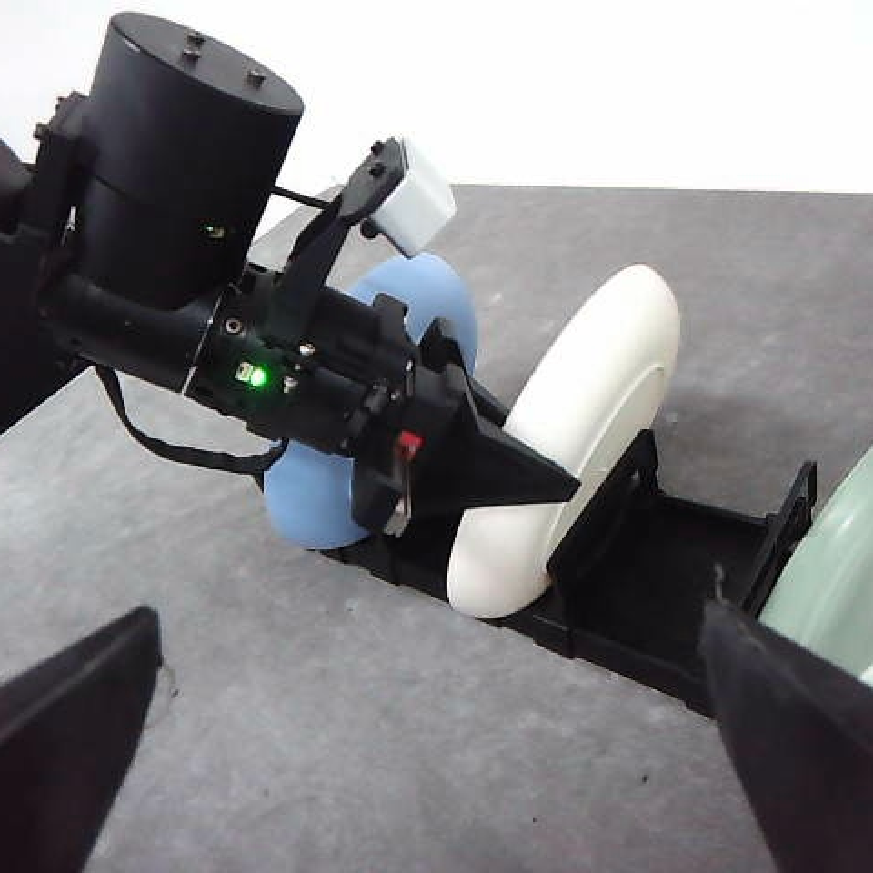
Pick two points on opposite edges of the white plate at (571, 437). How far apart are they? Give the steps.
True size ≈ 18.7 cm
Opposite edges: (458, 609), (666, 282)
Apparent size = √((666 - 458)² + (609 - 282)²) = 388 px
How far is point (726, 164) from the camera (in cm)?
75.2
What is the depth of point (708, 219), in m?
0.740
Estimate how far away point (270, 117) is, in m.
0.266
